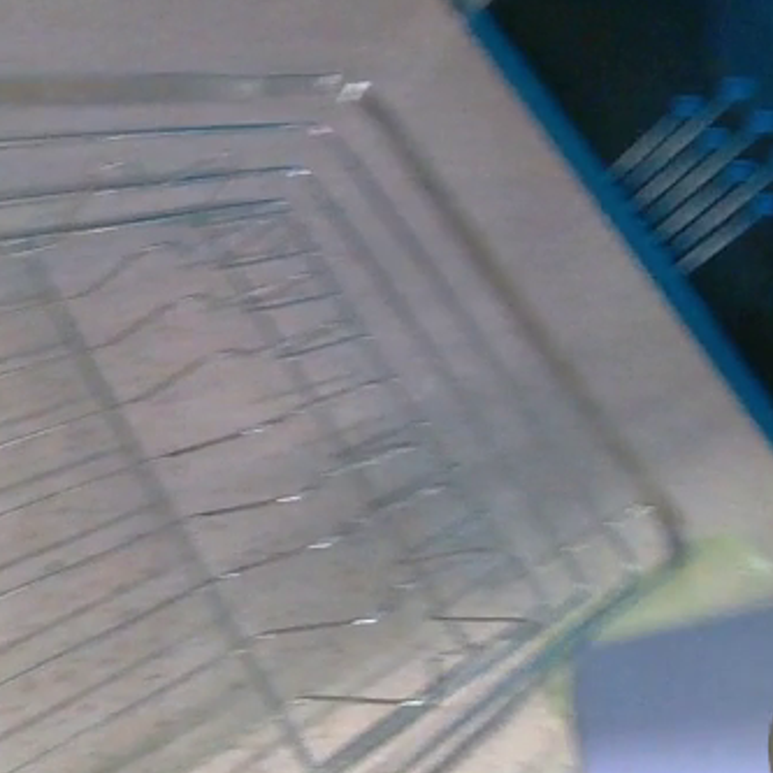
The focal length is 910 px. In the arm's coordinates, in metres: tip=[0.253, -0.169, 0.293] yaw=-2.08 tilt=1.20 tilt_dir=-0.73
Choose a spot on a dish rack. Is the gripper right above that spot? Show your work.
Dish rack: pixel (261, 509)
Spot straight below the gripper: below the image
Error right in the image: about 0.121 m
Error up in the image: about 0.199 m
Image right, in the arm's axes = (cos(yaw), sin(yaw)) = (cos(-2.08), sin(-2.08)) = (-0.487, -0.873)
Image up, in the arm's axes = (-sin(yaw), cos(yaw)) = (0.873, -0.487)
Move = error right * image right + error up * image up = 0.121 * (-0.487, -0.873) + 0.199 * (0.873, -0.487) = (0.115, -0.203) m
Goal = tip + move = (0.253, -0.169) + (0.115, -0.203) = (0.368, -0.372) m
Length of the move = sqrt(0.115^2 + (-0.203)^2) = 0.233 m
Lined up (within 0.02 m)? 0.233 >= 0.02, so no
